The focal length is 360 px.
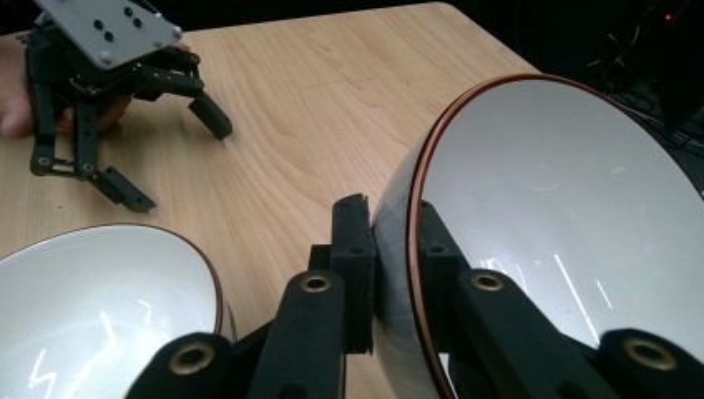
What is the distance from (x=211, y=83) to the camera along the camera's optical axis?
1.247 feet

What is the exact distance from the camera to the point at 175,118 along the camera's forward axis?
340 millimetres

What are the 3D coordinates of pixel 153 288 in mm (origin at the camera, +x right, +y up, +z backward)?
(-98, -44, -177)

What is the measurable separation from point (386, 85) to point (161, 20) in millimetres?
244

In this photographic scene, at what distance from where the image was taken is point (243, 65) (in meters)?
0.406

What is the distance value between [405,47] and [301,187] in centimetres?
27.7

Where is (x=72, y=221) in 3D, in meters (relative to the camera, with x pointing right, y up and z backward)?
(-0.203, -0.017, -0.260)

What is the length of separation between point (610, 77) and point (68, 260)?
214.9 cm

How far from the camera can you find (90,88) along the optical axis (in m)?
0.237

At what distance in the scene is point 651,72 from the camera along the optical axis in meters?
1.744

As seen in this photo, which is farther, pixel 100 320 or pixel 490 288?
pixel 100 320

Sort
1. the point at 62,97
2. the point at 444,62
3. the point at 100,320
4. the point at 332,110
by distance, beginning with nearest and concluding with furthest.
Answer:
the point at 100,320
the point at 62,97
the point at 332,110
the point at 444,62

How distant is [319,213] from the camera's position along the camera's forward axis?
290mm

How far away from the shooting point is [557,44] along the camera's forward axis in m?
1.422

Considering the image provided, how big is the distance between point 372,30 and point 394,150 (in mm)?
233

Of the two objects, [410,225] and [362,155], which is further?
[362,155]

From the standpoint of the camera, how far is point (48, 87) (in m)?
0.225
